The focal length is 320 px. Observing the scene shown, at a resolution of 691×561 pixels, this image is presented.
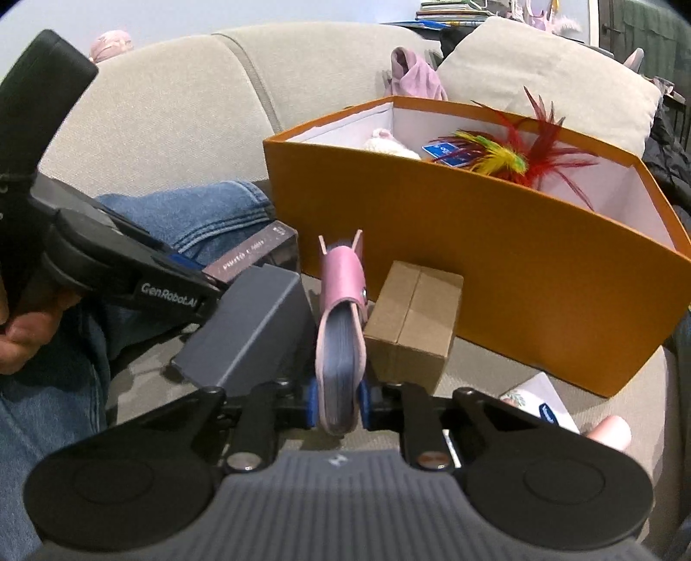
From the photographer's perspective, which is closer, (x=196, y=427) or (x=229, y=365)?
(x=196, y=427)

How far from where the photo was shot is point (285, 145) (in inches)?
7.90

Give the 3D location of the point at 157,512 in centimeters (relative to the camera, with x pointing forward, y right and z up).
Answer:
(3.9, -3.1, -3.6)

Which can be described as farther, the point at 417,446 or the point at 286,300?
the point at 286,300

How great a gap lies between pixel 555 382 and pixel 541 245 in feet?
0.339

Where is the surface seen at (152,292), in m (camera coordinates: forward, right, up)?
(0.109, -0.071, 0.001)

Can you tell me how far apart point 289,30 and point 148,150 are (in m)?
0.326

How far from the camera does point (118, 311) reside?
189 mm

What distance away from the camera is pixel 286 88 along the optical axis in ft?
1.296

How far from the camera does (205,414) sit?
73 mm

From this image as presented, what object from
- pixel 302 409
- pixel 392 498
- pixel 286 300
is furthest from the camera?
pixel 286 300

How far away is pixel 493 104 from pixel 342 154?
413 millimetres

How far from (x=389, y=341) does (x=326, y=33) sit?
567 millimetres

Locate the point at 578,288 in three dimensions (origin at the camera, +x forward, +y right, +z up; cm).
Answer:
(13.9, 12.5, 0.4)

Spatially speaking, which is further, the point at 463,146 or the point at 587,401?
the point at 463,146

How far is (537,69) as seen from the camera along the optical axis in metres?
0.388

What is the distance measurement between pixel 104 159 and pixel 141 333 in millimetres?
196

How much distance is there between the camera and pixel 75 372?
0.151m

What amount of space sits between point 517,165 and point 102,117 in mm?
423

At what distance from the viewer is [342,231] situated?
0.724 ft

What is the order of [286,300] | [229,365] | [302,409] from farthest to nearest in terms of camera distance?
[286,300] > [229,365] > [302,409]

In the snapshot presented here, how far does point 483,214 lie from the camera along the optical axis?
15.1cm

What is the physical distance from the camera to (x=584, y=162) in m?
0.239
